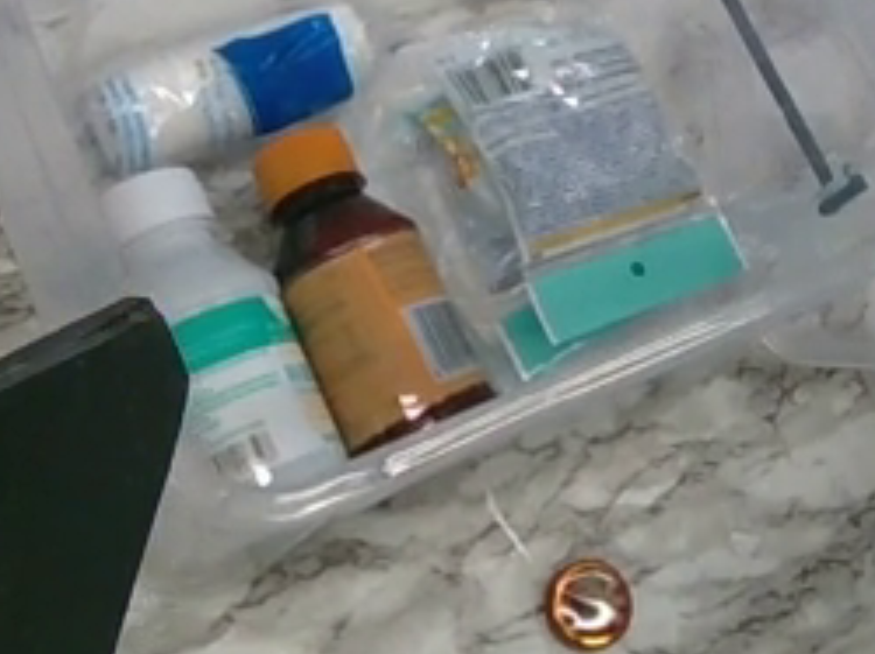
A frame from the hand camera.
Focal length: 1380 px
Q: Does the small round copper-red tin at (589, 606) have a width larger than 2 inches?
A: Nope.
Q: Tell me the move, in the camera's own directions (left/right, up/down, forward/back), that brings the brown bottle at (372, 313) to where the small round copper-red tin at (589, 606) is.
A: Right 2.3 inches, down 3.5 inches, forward 1.3 inches.
